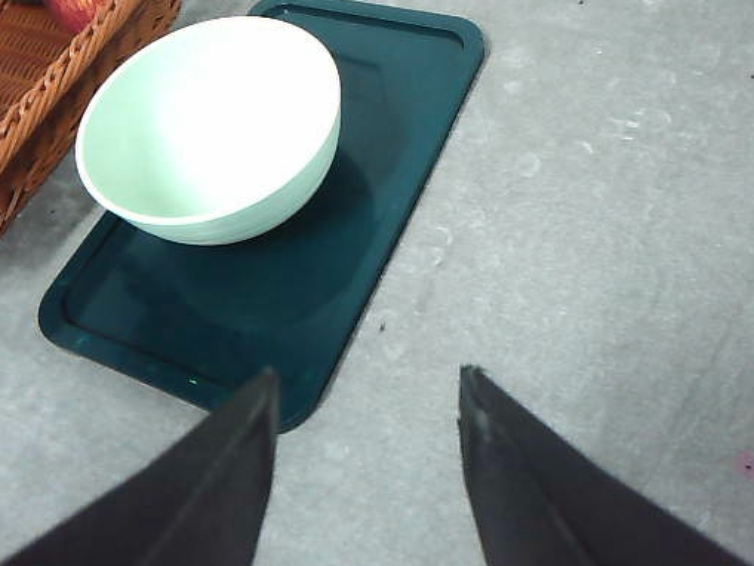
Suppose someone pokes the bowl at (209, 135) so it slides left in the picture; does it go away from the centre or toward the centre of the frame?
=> away from the centre
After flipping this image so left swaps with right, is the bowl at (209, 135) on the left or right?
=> right
